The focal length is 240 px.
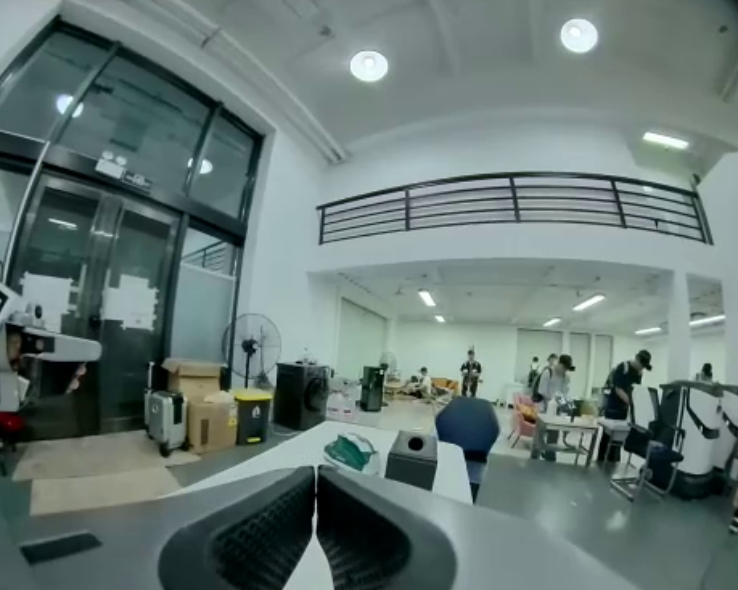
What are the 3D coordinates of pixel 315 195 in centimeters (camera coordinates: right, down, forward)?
(-88.2, -179.5, 421.5)

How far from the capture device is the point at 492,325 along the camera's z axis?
6.125 metres

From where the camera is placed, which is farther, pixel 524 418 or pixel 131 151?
pixel 524 418

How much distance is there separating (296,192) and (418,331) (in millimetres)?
4617

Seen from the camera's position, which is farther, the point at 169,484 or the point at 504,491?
the point at 504,491

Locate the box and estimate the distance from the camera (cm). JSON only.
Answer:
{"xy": [409, 457], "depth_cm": 50.5}

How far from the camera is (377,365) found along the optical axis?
603.3cm

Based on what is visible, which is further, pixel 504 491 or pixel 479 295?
pixel 479 295

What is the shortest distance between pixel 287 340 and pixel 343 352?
65.14 inches

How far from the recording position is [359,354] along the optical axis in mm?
5359

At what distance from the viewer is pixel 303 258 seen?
3.802 metres

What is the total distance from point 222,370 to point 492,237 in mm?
3780

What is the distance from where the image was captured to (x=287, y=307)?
3.410m

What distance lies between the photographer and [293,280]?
3575mm

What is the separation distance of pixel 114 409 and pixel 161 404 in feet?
2.571

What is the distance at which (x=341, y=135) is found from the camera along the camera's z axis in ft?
13.889

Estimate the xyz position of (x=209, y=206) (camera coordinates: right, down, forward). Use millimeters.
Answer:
(-1860, -1169, 2551)

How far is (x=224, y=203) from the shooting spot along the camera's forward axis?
2.955 meters
